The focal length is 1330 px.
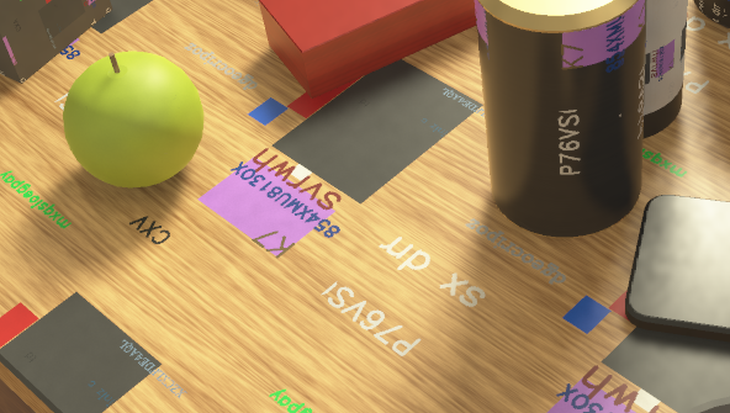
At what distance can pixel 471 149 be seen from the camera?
614 mm

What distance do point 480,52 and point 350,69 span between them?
0.138 meters

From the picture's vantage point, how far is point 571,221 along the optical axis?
556mm

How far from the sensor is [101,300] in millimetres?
581

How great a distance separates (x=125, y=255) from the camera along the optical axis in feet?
1.958

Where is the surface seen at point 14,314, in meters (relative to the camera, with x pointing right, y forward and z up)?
(-0.152, 0.581, -0.047)

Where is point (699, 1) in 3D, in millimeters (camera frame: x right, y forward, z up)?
(165, 651, 101)

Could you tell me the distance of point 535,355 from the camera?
53.0 centimetres

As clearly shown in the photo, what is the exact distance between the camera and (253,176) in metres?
0.621

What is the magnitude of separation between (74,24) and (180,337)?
22.0 cm

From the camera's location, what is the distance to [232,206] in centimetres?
60.9

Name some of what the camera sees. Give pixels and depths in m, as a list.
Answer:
- can (562, 75): 0.498 m
- block (375, 8): 0.646 m

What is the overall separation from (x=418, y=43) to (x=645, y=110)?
12.7 cm

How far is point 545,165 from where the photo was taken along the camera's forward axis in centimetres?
53.5
